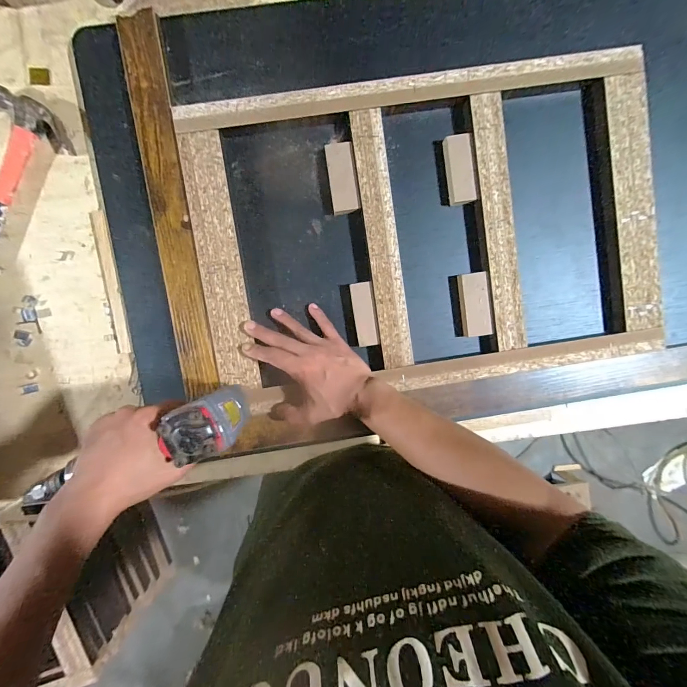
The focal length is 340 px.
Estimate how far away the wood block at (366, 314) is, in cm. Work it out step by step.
Opposite edges: (359, 282), (369, 346)
Physical size ≈ 8.2 cm
Size in pixels = sqrt((369 - 359)^2 + (346 - 282)^2) = 65 px
Depth = focal length * physical size / size in pixels = 340 * 8.2 / 65 = 42.9 cm
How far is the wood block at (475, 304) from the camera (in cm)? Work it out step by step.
Opposite edges: (471, 273), (478, 337)
Physical size ≈ 8.2 cm
Size in pixels = sqrt((478 - 471)^2 + (337 - 273)^2) = 64 px
Depth = focal length * physical size / size in pixels = 340 * 8.2 / 64 = 43.6 cm
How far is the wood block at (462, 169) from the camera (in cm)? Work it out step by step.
Opposite edges: (455, 134), (463, 205)
Physical size ≈ 8.8 cm
Size in pixels = sqrt((463 - 455)^2 + (205 - 134)^2) = 71 px
Depth = focal length * physical size / size in pixels = 340 * 8.8 / 71 = 42.1 cm
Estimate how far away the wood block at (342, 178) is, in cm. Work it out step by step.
Opposite edges: (337, 142), (347, 214)
Physical size ≈ 8.9 cm
Size in pixels = sqrt((347 - 337)^2 + (214 - 142)^2) = 73 px
Depth = focal length * physical size / size in pixels = 340 * 8.9 / 73 = 41.5 cm
